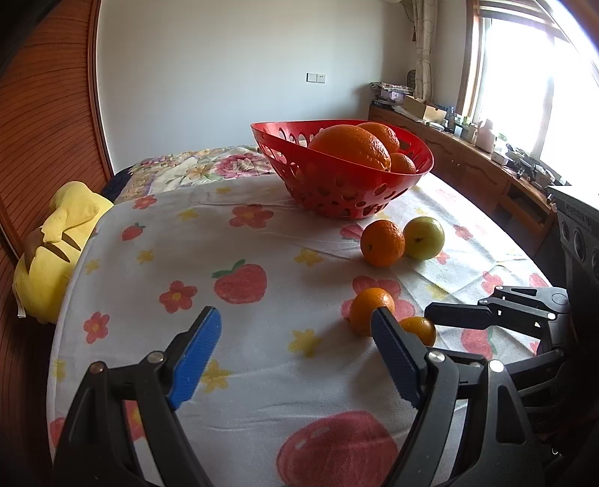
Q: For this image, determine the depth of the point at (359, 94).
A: Close to 69.1 inches.
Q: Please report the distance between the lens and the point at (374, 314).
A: The depth is 4.3 inches.
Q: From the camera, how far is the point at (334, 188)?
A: Estimated at 8.5 inches.
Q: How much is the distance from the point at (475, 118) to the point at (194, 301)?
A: Approximately 86.8 inches.
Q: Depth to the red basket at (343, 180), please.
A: 7.8 inches from the camera.
